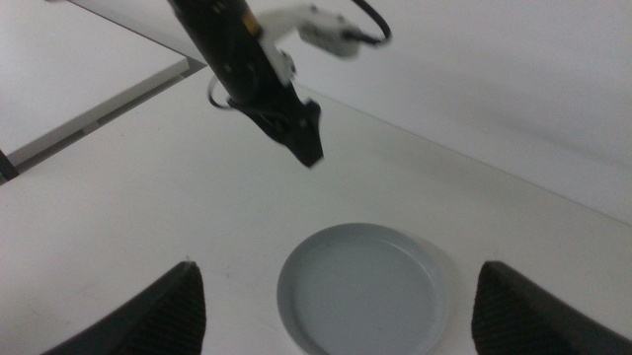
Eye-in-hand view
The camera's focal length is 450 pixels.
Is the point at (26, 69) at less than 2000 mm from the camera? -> yes
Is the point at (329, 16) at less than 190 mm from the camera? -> no
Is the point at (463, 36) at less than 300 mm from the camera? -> no
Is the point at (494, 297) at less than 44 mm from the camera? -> no
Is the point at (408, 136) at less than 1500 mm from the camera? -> yes
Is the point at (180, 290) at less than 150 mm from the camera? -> yes
